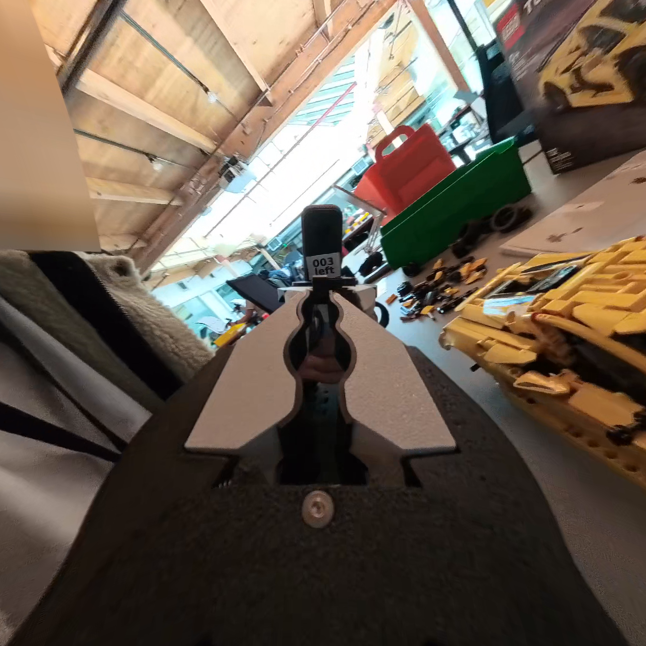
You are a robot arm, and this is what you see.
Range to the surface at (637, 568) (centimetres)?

10

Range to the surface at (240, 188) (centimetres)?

478

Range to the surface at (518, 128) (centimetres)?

143

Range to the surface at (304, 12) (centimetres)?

362

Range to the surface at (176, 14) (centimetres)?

262

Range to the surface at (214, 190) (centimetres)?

475

